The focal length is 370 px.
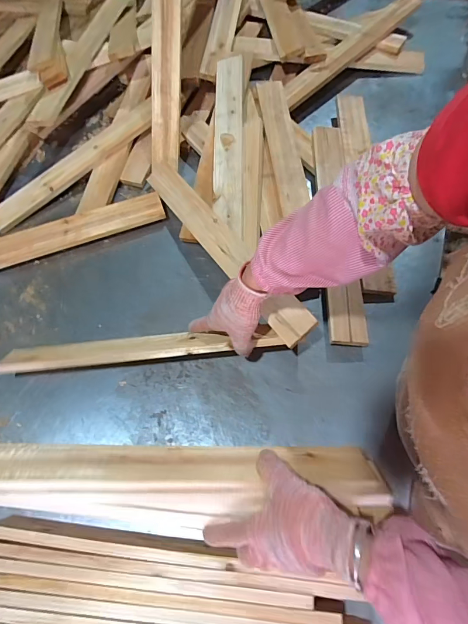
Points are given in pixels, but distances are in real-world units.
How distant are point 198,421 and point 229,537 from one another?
7.41 inches

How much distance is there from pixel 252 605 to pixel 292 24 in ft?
3.70

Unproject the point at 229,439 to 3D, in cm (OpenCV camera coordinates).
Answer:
(-0.8, 20.0, 57.3)

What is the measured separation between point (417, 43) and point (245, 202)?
642 mm

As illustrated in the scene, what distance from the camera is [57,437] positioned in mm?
579

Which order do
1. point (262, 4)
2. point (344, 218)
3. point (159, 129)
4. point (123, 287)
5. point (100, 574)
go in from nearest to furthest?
point (344, 218), point (100, 574), point (123, 287), point (159, 129), point (262, 4)

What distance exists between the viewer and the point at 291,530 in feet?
1.27

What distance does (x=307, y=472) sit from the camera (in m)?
0.46

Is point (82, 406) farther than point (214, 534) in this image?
Yes

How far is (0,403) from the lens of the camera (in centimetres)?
60.2

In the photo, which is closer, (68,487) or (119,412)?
(68,487)

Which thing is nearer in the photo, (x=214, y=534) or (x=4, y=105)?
(x=214, y=534)

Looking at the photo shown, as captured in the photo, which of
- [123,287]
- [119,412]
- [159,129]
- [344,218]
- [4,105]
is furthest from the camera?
[4,105]

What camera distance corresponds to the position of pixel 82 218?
0.72m

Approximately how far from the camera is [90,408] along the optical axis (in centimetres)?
60.1

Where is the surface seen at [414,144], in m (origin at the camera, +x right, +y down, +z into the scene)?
(0.151, -0.140, 0.307)

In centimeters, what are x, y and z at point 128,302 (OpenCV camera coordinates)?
(-19.6, -1.8, 68.5)

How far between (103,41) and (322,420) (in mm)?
1023

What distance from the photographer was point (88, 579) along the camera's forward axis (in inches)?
17.89

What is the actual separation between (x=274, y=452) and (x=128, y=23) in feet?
3.53

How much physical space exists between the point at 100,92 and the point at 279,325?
30.60 inches

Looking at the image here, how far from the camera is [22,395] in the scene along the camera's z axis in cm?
60.9

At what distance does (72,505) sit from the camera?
42.9 cm
